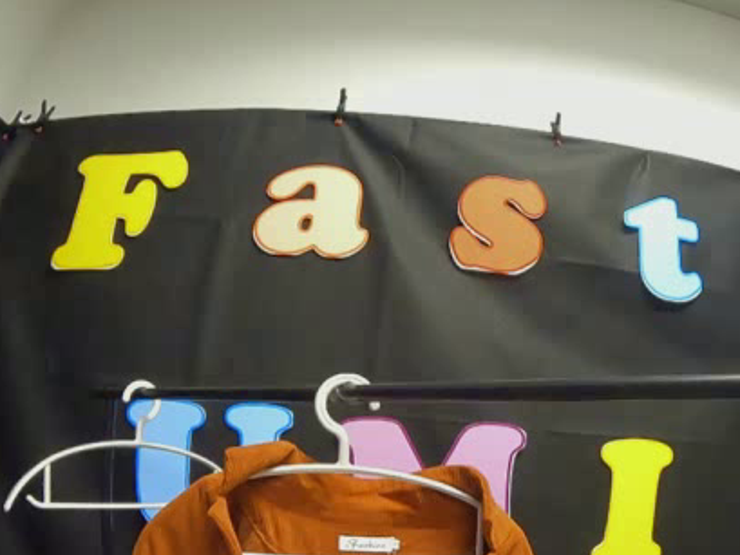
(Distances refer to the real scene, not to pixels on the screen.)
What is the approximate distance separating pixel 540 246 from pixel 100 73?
5.048ft

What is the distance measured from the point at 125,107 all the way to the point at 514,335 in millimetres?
1202

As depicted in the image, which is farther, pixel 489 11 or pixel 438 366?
pixel 489 11

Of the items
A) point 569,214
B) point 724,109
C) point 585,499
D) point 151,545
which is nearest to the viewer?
point 151,545

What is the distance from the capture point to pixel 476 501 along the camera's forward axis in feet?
1.679

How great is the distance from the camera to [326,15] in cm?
189.5

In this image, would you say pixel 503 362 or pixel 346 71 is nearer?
pixel 503 362

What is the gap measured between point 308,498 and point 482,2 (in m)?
2.078

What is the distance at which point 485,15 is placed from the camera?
1926mm

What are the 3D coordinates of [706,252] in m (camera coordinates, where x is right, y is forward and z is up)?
(0.786, 1.222, 0.099)

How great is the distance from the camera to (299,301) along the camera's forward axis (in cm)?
114.7

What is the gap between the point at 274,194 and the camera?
1235mm

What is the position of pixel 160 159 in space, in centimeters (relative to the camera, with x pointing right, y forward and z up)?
(-48.0, 124.5, 31.6)

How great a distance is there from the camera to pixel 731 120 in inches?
65.37

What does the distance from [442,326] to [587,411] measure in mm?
348

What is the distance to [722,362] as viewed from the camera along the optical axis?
3.643ft

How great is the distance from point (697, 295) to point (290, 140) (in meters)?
1.005

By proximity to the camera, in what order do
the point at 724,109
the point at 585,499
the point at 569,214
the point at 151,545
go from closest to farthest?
the point at 151,545 < the point at 585,499 < the point at 569,214 < the point at 724,109

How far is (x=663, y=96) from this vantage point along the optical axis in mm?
1771

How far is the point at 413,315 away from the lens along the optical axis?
1131mm

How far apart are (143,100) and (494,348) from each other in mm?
1230

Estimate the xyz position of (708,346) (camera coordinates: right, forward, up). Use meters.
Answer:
(0.744, 1.124, -0.150)

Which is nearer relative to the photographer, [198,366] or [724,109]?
[198,366]
